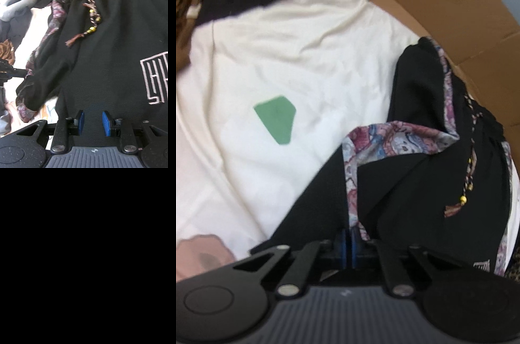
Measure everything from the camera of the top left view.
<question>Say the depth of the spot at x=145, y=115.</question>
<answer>Approximately 15.9 cm.</answer>
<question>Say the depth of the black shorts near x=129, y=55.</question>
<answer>Approximately 20.1 cm.</answer>
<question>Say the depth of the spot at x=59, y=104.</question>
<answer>Approximately 25.9 cm.</answer>
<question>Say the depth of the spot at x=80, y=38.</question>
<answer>Approximately 28.5 cm.</answer>
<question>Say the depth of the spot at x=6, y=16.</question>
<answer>Approximately 51.5 cm.</answer>
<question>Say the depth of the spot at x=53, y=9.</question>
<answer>Approximately 34.3 cm.</answer>
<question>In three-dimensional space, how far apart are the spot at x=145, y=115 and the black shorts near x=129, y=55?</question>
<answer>About 10.8 cm apart.</answer>
